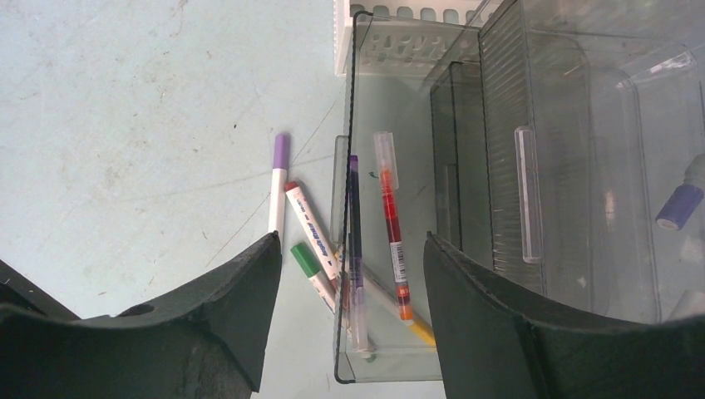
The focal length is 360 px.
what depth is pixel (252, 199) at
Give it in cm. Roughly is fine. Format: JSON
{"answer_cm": 32}
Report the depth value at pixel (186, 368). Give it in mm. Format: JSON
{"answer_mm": 64}
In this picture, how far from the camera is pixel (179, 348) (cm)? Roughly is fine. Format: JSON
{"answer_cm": 6}
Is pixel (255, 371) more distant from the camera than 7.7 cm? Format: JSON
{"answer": true}
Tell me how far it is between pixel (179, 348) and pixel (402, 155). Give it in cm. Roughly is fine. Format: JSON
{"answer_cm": 30}
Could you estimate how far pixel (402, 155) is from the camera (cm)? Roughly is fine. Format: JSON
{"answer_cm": 34}
